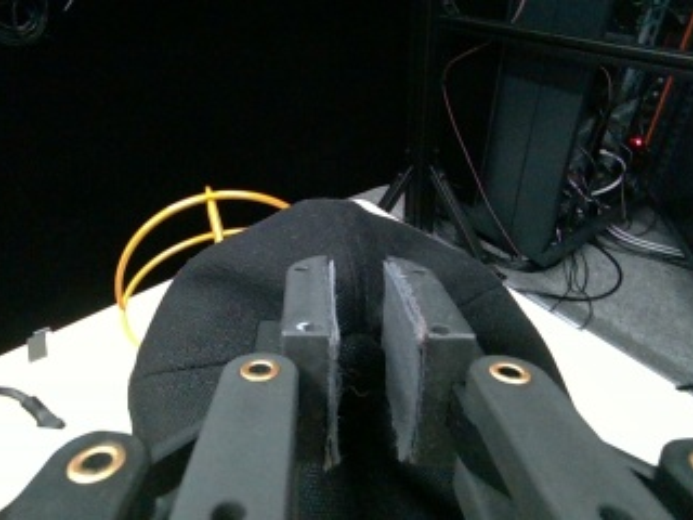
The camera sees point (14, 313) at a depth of 113.5 cm.
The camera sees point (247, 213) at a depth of 142.1 cm.
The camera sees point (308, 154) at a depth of 145.7 cm.
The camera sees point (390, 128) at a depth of 160.4 cm.
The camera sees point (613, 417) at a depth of 46.0 cm.
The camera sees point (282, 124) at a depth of 135.0 cm.
